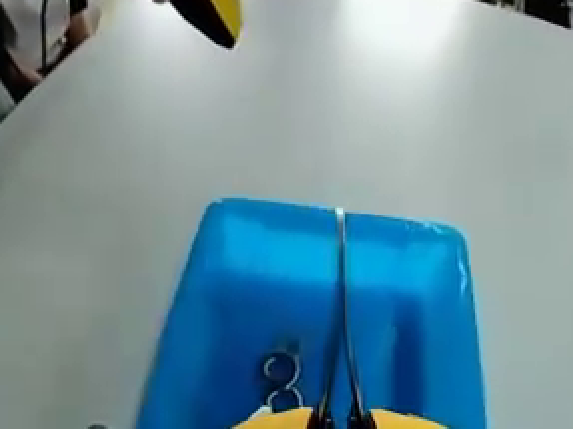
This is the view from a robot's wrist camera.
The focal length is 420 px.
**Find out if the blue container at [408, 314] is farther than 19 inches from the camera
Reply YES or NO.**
NO

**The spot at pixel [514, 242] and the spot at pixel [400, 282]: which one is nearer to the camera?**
The spot at pixel [400, 282], by the look of it.

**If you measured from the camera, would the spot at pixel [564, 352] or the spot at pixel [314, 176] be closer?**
The spot at pixel [564, 352].

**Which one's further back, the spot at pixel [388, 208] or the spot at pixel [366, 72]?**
The spot at pixel [366, 72] is deeper.

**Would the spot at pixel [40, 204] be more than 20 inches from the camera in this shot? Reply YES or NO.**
NO

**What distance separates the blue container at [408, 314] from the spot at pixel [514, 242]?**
~4.1 inches

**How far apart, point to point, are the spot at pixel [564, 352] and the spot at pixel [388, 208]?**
About 5.7 inches, straight-line.

